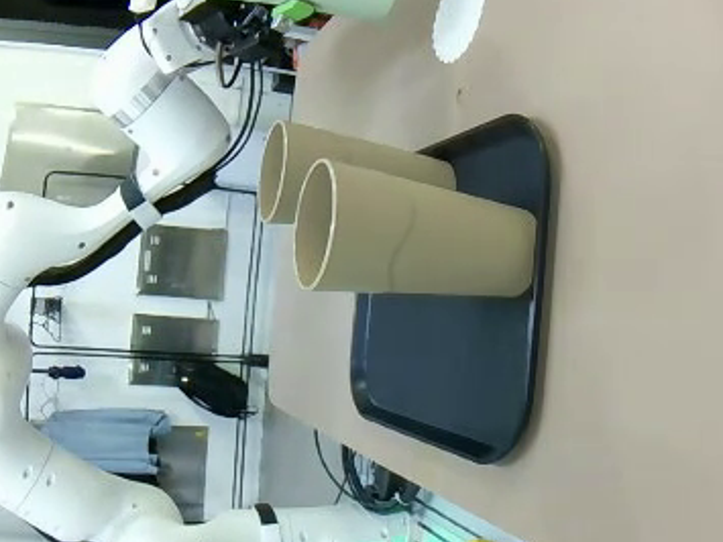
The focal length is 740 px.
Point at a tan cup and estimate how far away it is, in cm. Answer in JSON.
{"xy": [373, 233], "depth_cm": 44.4}
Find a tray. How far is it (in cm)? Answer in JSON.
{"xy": [445, 365], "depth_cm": 63.3}
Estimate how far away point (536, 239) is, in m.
0.505
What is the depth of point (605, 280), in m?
0.449
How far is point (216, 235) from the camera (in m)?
4.273
